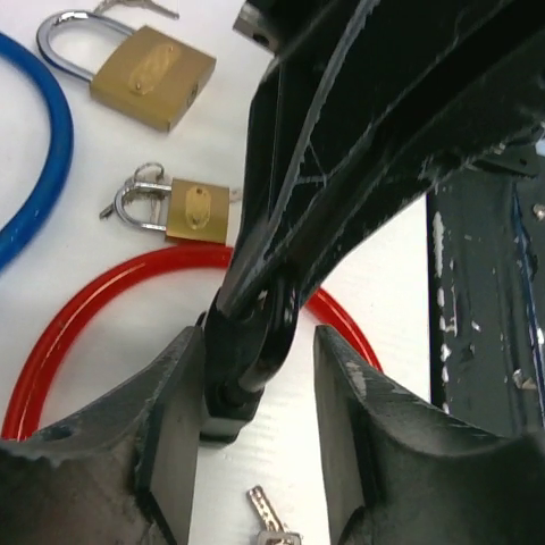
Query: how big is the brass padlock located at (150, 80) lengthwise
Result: 10.3 cm
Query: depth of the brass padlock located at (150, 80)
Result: 28.0 cm
